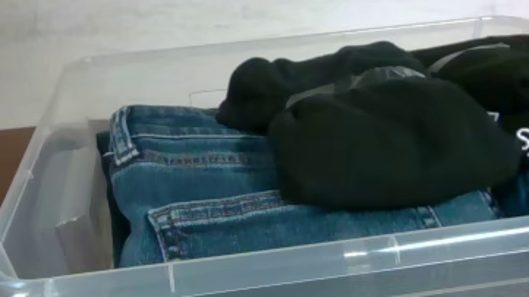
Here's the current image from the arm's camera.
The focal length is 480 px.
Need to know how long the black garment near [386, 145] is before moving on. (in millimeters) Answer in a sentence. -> At full length, the black garment near [386, 145] measures close to 114 mm.
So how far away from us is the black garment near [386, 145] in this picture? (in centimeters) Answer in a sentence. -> In camera coordinates, the black garment near [386, 145] has a depth of 23.9 cm.
